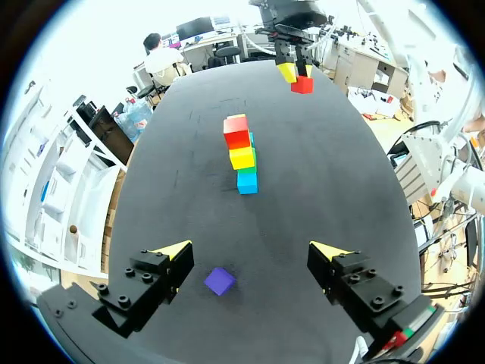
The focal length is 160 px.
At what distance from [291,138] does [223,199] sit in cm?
19.4

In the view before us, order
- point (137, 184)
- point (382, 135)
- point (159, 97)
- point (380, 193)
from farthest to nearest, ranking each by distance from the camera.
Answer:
1. point (159, 97)
2. point (382, 135)
3. point (137, 184)
4. point (380, 193)

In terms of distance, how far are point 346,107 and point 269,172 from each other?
1.128 ft

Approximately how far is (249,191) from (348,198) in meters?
0.182

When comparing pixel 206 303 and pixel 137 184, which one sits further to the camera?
pixel 137 184

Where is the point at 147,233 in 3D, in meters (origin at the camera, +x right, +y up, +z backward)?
(-0.200, -0.095, -0.258)

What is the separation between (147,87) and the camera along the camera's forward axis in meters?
1.688

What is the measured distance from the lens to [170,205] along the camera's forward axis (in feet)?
0.931

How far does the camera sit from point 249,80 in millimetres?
488

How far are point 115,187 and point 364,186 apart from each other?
1.993m

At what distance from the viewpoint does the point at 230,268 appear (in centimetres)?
22.1

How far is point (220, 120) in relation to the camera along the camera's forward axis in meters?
0.384

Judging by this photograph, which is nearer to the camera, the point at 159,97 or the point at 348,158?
the point at 348,158

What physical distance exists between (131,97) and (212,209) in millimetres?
2185

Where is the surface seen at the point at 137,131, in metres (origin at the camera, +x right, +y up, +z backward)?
(-1.472, 0.707, -1.628)

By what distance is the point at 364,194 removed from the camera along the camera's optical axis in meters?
0.249

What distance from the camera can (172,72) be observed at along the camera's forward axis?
1.433 meters

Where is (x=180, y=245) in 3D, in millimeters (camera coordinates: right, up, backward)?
(-45, -39, -92)

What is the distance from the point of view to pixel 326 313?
16.5 centimetres

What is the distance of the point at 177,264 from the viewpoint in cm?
7.7

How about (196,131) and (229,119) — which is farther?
(196,131)

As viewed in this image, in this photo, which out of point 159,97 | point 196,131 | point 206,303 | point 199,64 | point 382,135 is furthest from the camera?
point 199,64

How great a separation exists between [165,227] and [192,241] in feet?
0.218
